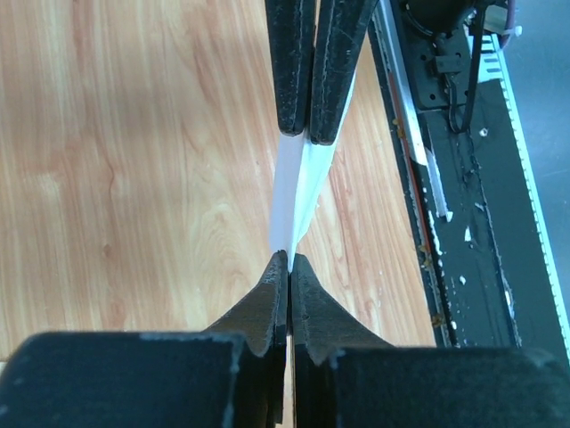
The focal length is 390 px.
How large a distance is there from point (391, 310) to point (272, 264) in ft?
0.815

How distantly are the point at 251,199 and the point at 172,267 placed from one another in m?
0.085

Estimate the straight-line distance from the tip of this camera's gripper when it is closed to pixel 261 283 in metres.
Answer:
0.041

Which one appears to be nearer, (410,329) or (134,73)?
(134,73)

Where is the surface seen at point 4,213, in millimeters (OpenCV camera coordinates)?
(-210, 0, 289)

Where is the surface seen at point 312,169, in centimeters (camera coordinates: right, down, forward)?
(0.7, -1.2, 10.2)

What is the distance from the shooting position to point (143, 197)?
12.25 inches

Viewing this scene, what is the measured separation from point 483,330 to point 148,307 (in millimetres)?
303

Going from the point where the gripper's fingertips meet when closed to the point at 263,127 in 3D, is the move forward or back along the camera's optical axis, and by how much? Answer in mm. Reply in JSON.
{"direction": "forward", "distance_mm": 190}

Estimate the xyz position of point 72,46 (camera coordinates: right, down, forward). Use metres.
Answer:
(-0.172, -0.136, 0.315)

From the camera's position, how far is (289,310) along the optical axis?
95 mm

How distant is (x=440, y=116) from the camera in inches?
14.94

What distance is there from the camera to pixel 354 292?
13.31 inches

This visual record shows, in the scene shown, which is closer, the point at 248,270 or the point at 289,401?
the point at 289,401

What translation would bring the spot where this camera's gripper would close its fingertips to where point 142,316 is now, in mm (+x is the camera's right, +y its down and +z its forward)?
(-112, 61, 151)

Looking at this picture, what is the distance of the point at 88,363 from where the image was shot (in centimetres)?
3.2

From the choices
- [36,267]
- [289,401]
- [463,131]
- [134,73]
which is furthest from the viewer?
[463,131]

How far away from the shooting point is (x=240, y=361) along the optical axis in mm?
34

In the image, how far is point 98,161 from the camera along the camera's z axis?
1.009 ft

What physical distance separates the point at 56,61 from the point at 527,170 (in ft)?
1.468

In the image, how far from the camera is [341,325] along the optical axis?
81 mm

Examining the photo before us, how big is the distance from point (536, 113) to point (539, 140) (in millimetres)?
29

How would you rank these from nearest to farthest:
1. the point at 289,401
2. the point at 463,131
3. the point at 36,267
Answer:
the point at 289,401 → the point at 36,267 → the point at 463,131

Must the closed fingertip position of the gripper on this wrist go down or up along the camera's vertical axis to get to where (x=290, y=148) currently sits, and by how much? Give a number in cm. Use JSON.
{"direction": "up", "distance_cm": 3.6}

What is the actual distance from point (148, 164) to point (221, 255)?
0.095 meters

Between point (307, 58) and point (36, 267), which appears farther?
point (36, 267)

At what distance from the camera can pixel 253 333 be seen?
2.98 inches
